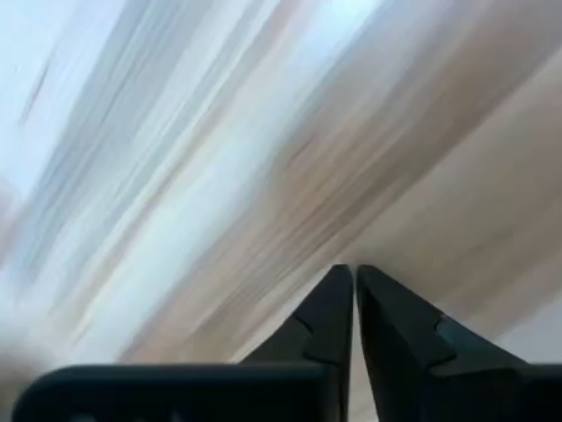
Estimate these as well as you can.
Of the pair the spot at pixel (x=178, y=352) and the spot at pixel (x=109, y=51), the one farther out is the spot at pixel (x=178, y=352).
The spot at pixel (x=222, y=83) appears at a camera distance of 11.0 centimeters.
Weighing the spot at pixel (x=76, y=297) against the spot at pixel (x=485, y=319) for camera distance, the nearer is the spot at pixel (x=485, y=319).
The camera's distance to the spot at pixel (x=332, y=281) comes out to 9.3 centimeters.
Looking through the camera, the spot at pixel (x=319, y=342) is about 6.4 centimeters away.
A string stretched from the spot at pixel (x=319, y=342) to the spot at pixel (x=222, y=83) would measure 7.4 centimeters.
